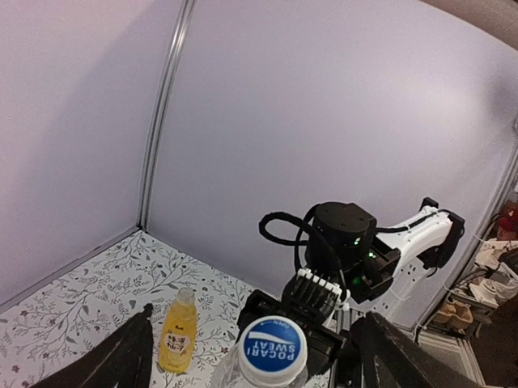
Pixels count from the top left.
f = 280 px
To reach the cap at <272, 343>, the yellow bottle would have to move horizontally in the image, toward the right.
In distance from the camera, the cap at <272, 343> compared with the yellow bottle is closer.
